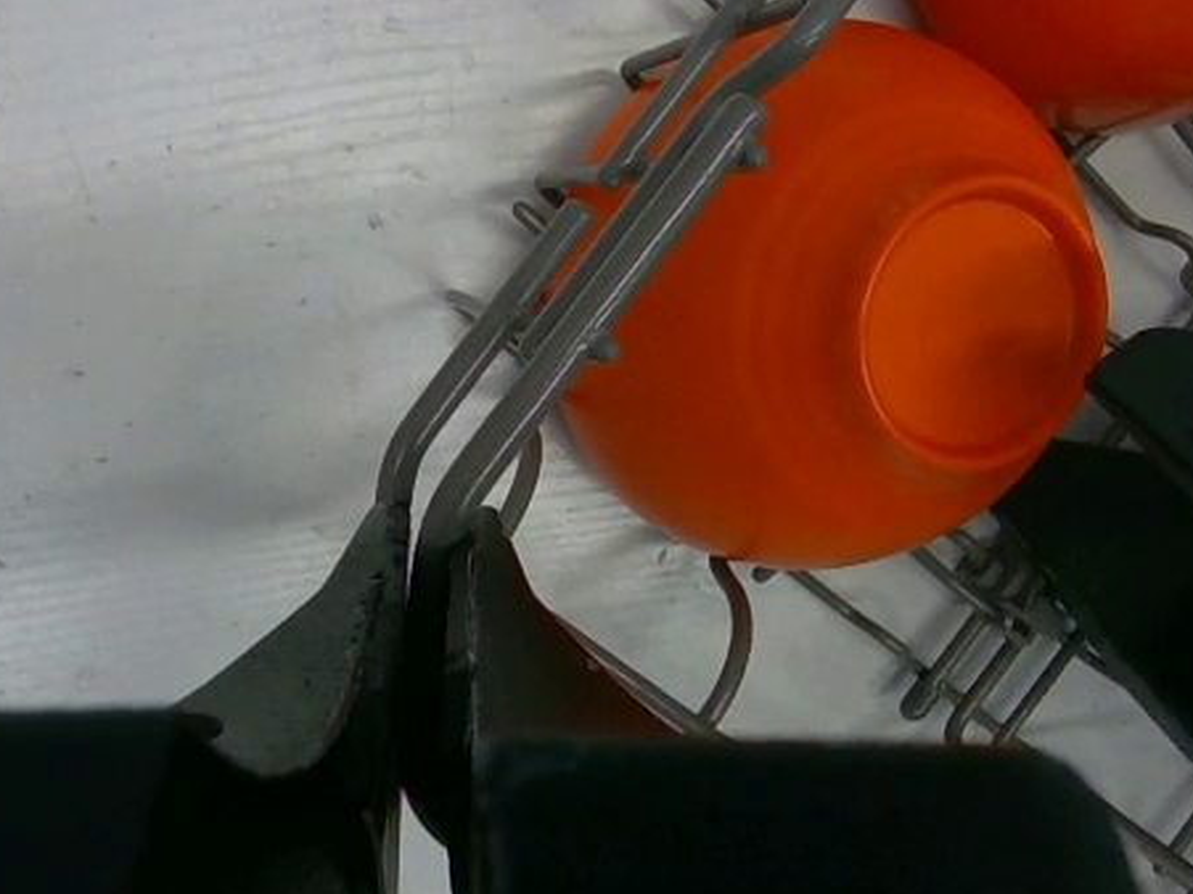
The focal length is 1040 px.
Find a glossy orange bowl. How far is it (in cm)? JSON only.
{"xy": [868, 334], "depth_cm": 15.6}
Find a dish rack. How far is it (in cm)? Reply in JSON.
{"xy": [1014, 625], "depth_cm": 25.1}
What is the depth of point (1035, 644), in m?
0.256
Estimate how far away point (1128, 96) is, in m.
0.200
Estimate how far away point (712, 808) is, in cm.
3.7
